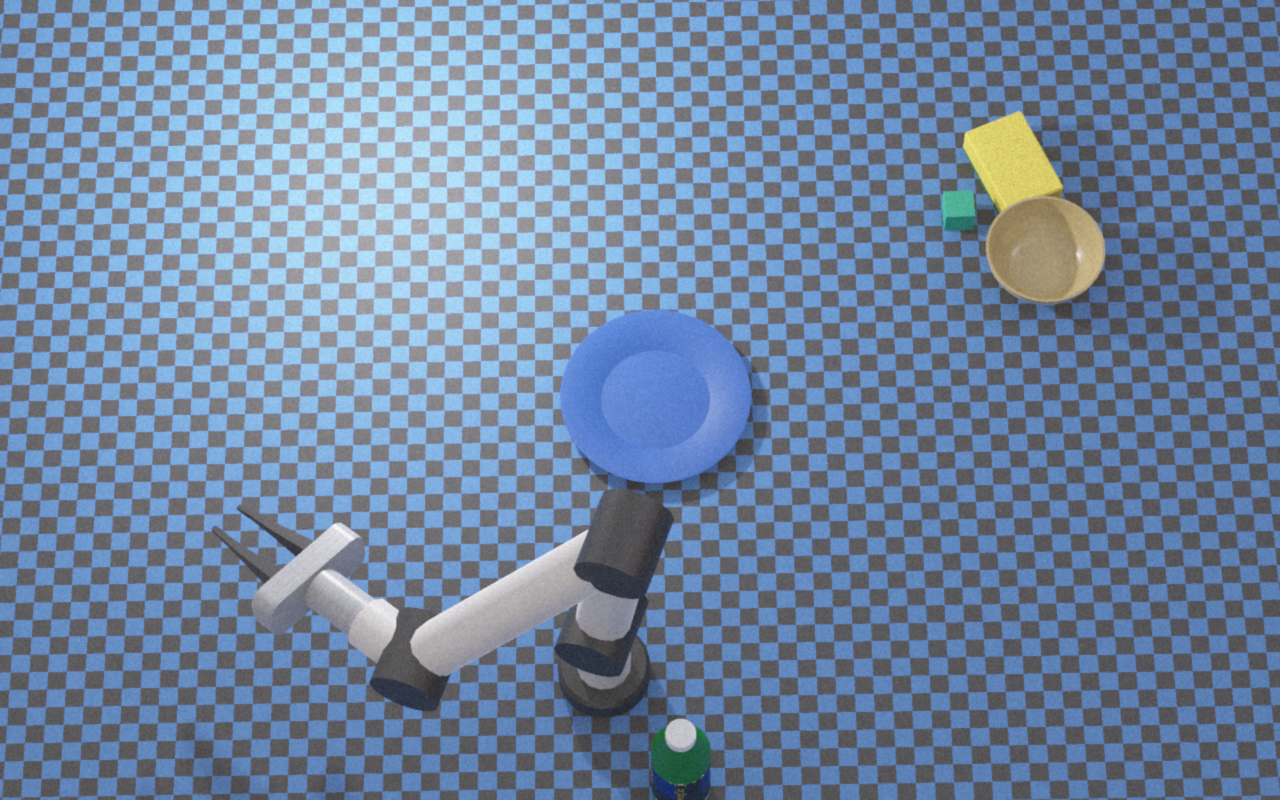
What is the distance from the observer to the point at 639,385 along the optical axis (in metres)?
3.815

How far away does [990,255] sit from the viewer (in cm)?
383.9

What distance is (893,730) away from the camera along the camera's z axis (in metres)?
3.648

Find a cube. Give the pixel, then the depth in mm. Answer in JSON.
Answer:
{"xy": [958, 210], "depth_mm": 3869}

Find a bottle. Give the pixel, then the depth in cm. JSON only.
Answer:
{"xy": [680, 762], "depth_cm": 349.0}

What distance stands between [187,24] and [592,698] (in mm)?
956

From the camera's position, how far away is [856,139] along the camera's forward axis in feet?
12.945

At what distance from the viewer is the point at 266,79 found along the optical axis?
398.8cm

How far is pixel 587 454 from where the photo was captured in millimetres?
3770

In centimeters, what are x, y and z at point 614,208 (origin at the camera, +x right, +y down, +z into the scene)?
(-2.8, -21.3, 391.2)

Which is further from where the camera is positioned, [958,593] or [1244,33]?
[1244,33]

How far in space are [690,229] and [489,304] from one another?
240 millimetres

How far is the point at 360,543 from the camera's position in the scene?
3.605m

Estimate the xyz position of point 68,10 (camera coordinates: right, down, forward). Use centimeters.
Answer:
(-65.5, -44.6, 402.9)

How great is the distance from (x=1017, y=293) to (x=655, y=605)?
1.714ft

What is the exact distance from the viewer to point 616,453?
377.4 cm

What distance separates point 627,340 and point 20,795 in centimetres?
81.0
